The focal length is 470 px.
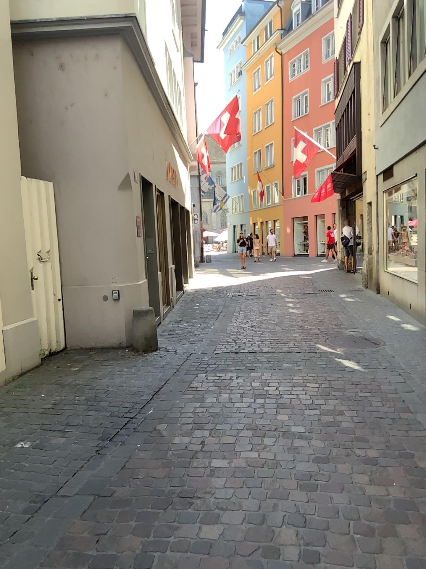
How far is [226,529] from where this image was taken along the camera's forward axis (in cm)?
223

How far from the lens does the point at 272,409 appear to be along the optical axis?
379 centimetres

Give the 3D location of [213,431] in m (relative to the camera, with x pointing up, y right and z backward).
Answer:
(-1.06, -0.01, -3.39)

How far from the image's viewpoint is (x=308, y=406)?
150 inches

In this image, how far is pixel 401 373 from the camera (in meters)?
4.61

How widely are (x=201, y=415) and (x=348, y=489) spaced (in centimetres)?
141

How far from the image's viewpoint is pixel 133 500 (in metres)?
2.55

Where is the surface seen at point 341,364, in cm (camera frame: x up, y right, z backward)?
(-85, 134, -495)

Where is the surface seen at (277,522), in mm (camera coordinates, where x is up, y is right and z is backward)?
(-1146, 304, -2273)

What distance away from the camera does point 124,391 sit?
14.4 feet

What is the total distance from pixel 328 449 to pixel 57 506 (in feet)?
5.45

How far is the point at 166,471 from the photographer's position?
2.84 metres

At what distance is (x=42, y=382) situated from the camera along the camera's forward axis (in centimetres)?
470

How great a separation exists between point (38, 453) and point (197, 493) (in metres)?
1.24

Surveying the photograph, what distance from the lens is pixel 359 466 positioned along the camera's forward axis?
9.20 feet
